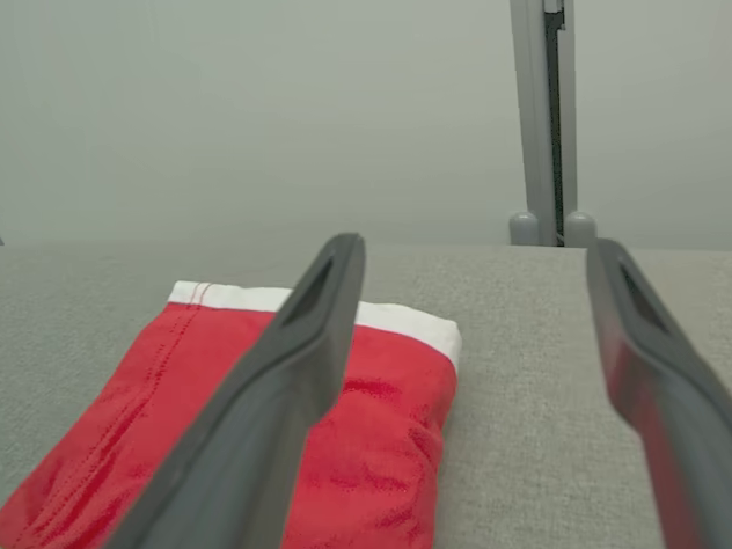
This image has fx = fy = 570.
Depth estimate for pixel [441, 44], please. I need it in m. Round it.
Approximately 0.63 meters
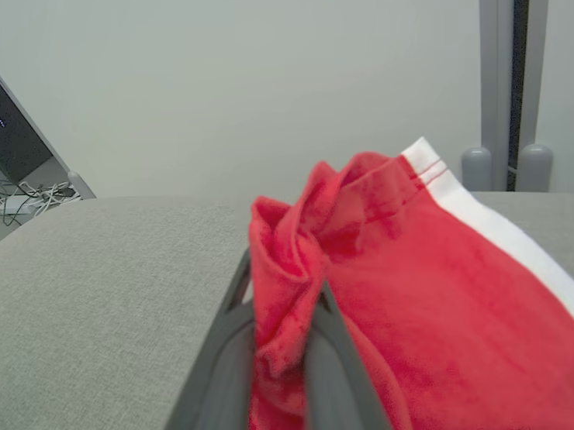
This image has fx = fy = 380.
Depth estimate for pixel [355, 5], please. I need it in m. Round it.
Approximately 0.50 meters
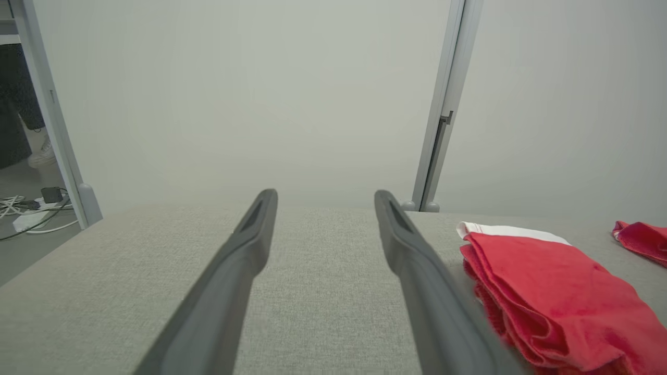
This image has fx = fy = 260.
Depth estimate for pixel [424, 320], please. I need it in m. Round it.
Approximately 0.06 meters
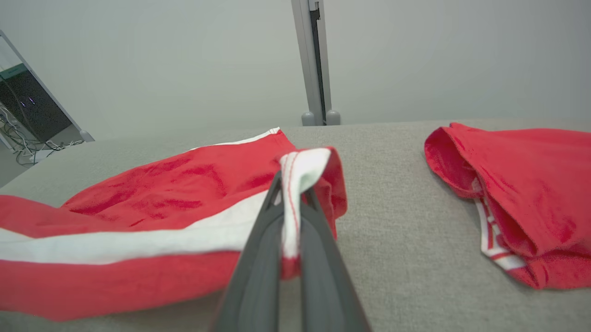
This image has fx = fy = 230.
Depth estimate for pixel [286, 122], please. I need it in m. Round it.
Approximately 0.69 meters
